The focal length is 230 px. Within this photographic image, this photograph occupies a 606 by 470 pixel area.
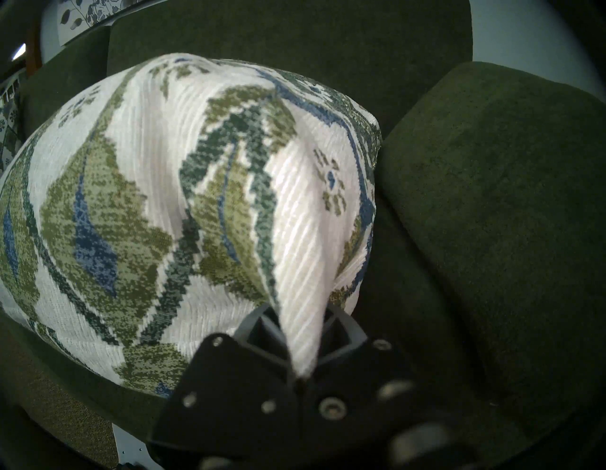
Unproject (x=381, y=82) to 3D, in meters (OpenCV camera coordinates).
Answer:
(0.166, -0.301, 0.427)

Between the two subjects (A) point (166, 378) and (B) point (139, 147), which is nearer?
(B) point (139, 147)

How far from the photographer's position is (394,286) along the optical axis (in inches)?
10.17

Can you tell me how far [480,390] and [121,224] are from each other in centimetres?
29.1

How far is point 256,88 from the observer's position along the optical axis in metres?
0.076

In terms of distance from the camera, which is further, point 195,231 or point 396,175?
point 396,175

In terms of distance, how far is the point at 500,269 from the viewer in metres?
0.144

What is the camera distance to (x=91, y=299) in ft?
0.324

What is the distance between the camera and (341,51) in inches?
16.64

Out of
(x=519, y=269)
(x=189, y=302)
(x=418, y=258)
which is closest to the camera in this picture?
(x=189, y=302)

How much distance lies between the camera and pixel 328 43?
0.423 meters

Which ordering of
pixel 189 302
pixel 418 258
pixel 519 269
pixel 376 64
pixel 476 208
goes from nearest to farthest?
pixel 189 302
pixel 519 269
pixel 476 208
pixel 418 258
pixel 376 64

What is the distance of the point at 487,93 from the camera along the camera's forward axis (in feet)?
0.734

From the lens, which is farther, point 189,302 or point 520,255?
point 520,255

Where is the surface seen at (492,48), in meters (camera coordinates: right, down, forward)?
(0.465, -0.442, 0.405)

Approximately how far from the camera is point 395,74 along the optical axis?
0.418 metres

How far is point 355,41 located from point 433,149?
1.070 feet

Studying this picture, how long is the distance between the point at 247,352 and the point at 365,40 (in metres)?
0.563

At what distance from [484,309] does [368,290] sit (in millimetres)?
121

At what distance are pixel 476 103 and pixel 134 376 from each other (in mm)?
405

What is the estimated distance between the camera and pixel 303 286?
7.3 centimetres

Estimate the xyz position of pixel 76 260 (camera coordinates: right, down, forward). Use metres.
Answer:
(-0.104, 0.013, 0.090)

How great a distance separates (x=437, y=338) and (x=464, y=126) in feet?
0.762
